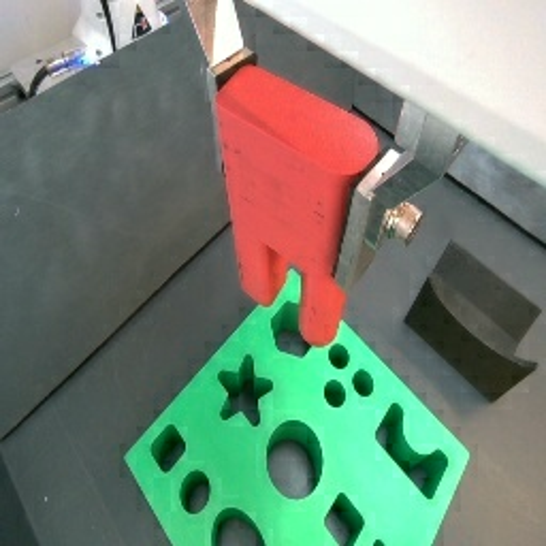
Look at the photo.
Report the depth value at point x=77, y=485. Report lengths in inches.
~13.2 inches
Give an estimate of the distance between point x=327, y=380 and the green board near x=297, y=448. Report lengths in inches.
~2.6 inches
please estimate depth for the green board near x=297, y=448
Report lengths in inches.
~13.9 inches
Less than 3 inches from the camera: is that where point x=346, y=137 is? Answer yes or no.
No
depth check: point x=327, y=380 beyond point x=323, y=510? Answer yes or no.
Yes
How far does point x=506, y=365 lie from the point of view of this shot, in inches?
~13.6 inches
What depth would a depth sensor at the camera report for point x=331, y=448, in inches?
~12.2 inches
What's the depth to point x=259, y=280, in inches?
~7.6 inches
